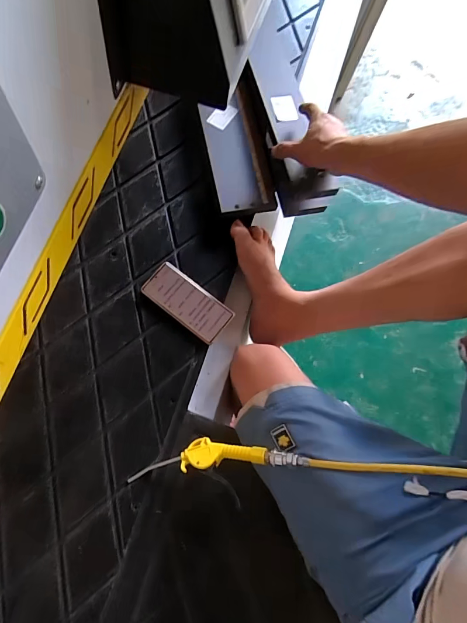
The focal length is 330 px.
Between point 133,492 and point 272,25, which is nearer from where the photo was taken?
point 133,492

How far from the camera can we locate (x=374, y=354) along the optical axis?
151.2 centimetres

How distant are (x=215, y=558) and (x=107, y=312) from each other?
1.438ft

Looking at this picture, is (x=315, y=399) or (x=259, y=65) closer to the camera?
(x=315, y=399)

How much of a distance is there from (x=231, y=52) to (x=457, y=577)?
564 millimetres

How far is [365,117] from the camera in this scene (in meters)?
1.943

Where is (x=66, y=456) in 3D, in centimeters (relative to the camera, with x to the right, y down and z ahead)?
(-27.4, 23.9, 47.6)

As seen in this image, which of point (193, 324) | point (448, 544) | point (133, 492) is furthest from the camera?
point (193, 324)

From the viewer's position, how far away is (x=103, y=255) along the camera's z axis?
0.612 meters

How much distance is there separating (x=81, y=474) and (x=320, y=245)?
1.499 meters

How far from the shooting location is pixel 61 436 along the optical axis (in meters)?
0.483

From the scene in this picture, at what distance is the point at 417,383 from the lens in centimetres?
154.1

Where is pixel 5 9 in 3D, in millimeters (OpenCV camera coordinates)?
(-163, -209, 230)

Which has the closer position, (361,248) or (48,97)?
(48,97)

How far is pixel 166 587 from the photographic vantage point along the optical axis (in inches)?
17.55

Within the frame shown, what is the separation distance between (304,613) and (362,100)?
85.50 inches

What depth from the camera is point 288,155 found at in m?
0.620

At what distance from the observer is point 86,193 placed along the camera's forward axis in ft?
1.198

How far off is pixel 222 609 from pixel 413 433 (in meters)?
1.245

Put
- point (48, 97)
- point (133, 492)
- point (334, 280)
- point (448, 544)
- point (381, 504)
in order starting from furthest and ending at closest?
point (334, 280) → point (133, 492) → point (381, 504) → point (448, 544) → point (48, 97)

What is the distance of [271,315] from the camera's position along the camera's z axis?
0.610 meters

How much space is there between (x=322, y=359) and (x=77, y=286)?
1127mm

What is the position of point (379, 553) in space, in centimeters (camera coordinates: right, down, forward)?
(15.7, 27.5, 38.1)
